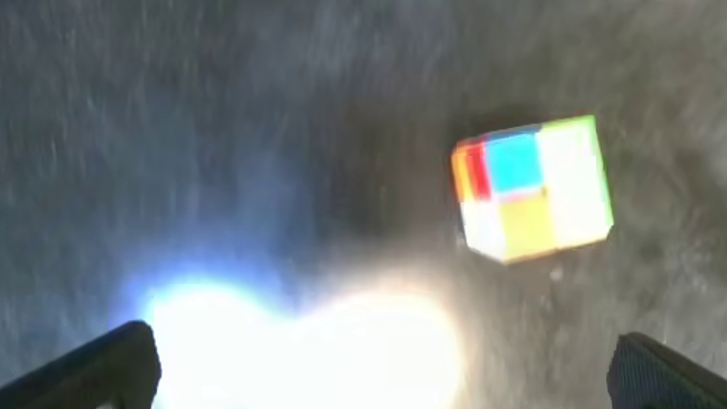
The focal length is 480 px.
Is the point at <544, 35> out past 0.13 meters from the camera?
yes
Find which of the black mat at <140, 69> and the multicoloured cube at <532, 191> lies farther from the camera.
Between the black mat at <140, 69> and the multicoloured cube at <532, 191>, the object deeper in the scene is the black mat.
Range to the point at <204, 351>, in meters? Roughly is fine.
From the viewpoint of this photo, the point at <204, 351> is 0.24 meters away.
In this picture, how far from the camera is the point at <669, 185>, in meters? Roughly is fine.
The point at <669, 185> is at a depth of 0.26 meters.
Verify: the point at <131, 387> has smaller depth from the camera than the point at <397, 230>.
yes
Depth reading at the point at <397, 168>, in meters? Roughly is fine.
The distance from the camera to the point at <397, 168> is 0.25 meters.
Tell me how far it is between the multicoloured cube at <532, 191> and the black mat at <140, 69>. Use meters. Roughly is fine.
The distance from the multicoloured cube at <532, 191> to the black mat at <140, 69> is 0.20 meters.
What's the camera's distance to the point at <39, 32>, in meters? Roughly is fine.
Seen from the camera, the point at <39, 32> lies at a depth of 0.23 meters.
